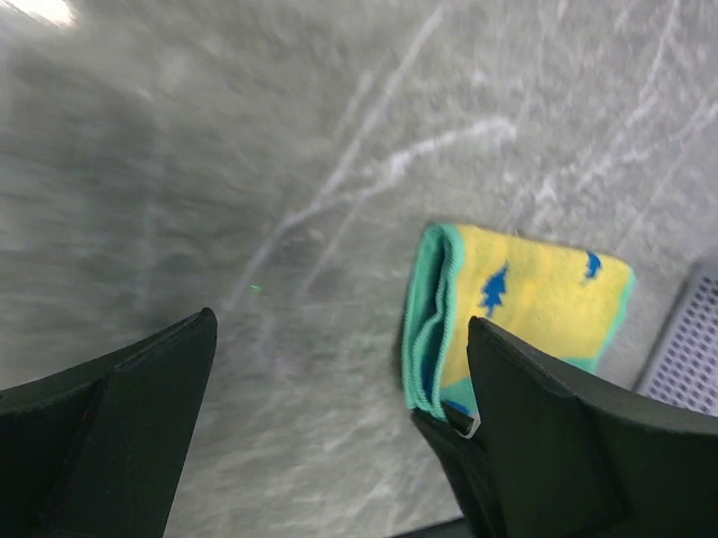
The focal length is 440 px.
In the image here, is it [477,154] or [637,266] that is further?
[637,266]

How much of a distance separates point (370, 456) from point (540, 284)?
167mm

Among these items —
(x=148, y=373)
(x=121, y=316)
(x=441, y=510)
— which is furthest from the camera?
(x=441, y=510)

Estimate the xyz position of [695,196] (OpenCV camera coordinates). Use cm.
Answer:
(35.5, -7.9, 45.7)

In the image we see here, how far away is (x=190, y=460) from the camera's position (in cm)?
21.4

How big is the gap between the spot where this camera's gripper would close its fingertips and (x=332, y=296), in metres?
0.080

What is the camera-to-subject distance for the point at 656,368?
53.5cm

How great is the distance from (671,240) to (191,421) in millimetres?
511

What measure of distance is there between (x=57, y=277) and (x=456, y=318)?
0.197m

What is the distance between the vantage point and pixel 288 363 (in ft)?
0.747

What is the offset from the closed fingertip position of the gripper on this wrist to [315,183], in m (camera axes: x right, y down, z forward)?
(-0.013, -0.058, 0.051)

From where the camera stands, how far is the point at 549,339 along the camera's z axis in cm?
34.9

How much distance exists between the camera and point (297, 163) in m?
0.192

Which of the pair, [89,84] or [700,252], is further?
[700,252]

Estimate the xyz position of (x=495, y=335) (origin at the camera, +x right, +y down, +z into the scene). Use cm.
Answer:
(3.8, 1.8, 12.2)

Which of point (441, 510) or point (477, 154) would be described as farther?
point (441, 510)

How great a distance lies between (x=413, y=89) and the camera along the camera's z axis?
0.697 feet

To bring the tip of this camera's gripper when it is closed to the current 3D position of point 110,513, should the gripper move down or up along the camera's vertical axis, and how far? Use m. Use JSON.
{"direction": "down", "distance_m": 0.032}

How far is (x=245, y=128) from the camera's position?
0.174 meters

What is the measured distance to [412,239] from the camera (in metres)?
0.247

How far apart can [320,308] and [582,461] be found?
165mm

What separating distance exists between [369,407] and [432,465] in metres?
0.107

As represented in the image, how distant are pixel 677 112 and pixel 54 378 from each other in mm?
467

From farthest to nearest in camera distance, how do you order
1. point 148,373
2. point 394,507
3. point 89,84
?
point 394,507
point 89,84
point 148,373

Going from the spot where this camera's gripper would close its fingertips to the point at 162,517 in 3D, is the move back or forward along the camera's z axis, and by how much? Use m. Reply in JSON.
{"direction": "back", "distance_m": 0.038}

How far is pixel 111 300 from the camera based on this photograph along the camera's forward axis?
168 mm

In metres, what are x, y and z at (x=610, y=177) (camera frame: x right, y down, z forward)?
(0.201, -0.075, 0.346)
